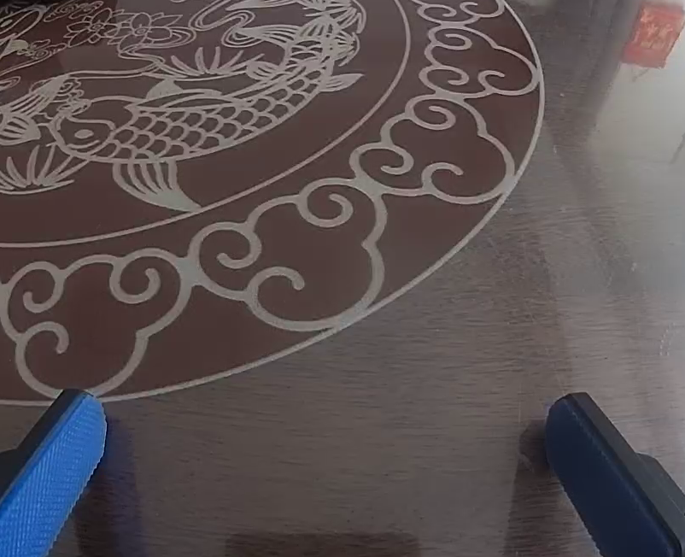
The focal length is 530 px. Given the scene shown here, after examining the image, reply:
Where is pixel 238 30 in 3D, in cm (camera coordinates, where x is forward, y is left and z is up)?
(20.3, 4.3, 10.5)

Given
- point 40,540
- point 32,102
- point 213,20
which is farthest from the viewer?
point 213,20

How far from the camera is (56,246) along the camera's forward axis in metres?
0.14

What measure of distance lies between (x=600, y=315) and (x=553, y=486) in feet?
0.17

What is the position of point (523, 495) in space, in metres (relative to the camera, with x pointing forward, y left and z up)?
(0.109, -0.041, -0.050)

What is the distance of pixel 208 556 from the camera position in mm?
100

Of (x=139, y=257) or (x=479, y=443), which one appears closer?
(x=479, y=443)

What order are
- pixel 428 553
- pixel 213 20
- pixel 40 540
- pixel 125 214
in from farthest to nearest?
1. pixel 213 20
2. pixel 125 214
3. pixel 428 553
4. pixel 40 540

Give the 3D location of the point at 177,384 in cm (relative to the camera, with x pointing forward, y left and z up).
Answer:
(12.1, 3.9, -2.6)

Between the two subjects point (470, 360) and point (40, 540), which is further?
point (470, 360)

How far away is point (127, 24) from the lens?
208 mm

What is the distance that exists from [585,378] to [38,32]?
0.27 metres

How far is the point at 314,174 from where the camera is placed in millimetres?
158

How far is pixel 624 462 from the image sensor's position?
8.2cm

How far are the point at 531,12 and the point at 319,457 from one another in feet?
0.73

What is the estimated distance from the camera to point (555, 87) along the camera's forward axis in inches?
7.46

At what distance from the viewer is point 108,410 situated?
0.12 metres

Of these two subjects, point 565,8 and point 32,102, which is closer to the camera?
point 32,102

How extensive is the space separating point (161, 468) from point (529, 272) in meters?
0.11

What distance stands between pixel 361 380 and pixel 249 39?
0.15 metres

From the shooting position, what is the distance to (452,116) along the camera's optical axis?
175 mm

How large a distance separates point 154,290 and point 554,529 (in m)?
0.12

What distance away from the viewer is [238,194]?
0.15 meters
